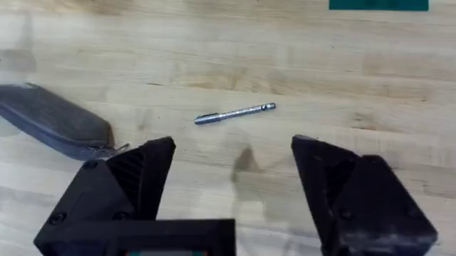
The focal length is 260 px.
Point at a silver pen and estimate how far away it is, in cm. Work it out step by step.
Location: (203, 119)
Edges: (195, 121), (275, 105)
Size in the image = sqrt((275 - 195)^2 + (121 - 105)^2) = 82 px
Actual size ≈ 14.0 cm
Distance from the camera = focal length * actual size / size in the image = 260 * 14.0 / 82 = 44.4 cm
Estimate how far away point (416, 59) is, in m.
0.425
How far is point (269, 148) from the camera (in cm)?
43.6
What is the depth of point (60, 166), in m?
0.486
